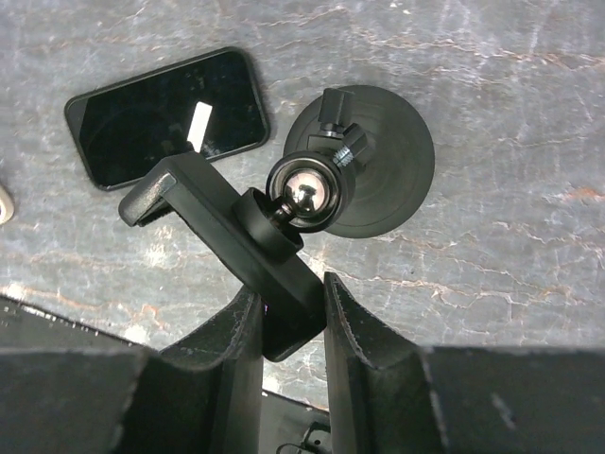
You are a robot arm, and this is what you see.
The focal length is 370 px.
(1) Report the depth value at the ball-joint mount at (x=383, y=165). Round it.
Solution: Approximately 11 in
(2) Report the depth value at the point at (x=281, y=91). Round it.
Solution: Approximately 11 in
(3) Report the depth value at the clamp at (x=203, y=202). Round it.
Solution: Approximately 4 in
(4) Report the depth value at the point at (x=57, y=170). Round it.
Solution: Approximately 12 in
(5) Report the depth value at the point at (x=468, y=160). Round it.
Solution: Approximately 11 in
